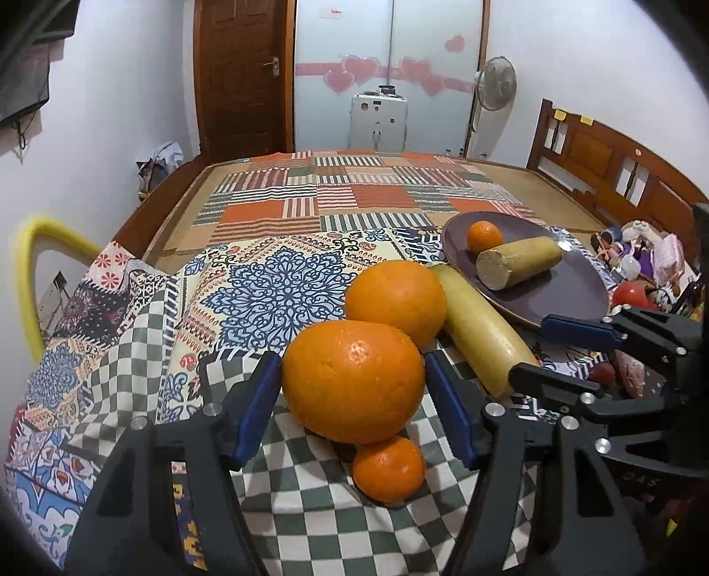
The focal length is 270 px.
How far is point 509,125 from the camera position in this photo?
151.5cm

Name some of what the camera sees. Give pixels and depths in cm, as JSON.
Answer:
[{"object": "tiny orange", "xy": [389, 468], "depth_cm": 9.6}, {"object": "cloth", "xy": [266, 284], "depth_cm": 22.8}]

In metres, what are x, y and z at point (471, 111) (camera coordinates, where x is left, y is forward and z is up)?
(-0.933, 1.722, 1.401)

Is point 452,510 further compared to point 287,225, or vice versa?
point 287,225

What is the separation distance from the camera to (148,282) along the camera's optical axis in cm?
34.7

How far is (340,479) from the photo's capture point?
110mm

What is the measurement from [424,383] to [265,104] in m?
2.671

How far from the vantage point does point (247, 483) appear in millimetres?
107

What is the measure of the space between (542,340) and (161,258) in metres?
0.738

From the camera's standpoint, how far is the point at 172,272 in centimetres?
51.1

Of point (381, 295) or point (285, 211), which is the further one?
point (285, 211)

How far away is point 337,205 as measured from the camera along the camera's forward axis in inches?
29.30

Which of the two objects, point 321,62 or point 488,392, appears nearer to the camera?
point 488,392

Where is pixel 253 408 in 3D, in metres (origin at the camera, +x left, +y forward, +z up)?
(0.032, 0.076, -0.039)

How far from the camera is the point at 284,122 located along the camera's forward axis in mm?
1713

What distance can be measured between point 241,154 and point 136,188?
1267 millimetres

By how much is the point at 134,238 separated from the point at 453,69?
2.321 metres

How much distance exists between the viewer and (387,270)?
164mm
